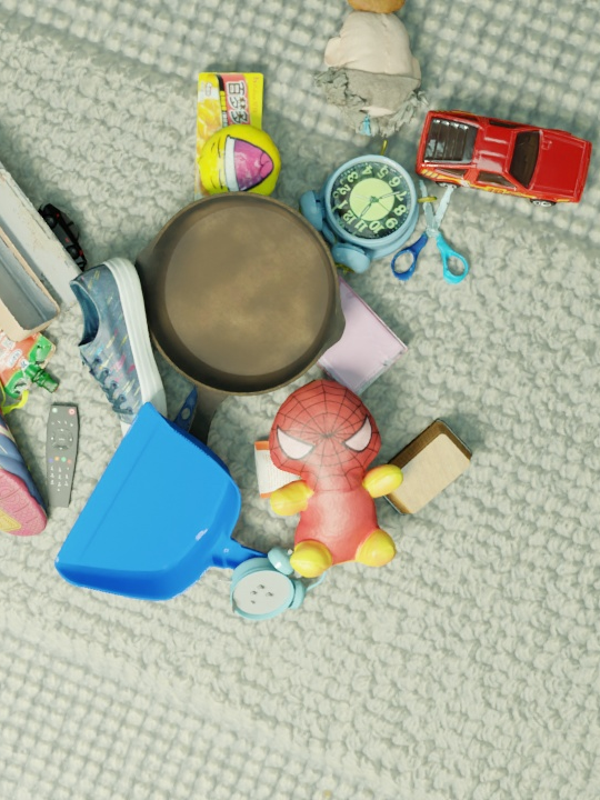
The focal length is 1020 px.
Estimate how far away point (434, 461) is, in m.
1.149
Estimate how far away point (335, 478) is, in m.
1.092
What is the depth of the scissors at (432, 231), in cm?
118.1
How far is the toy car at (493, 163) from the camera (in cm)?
114.6
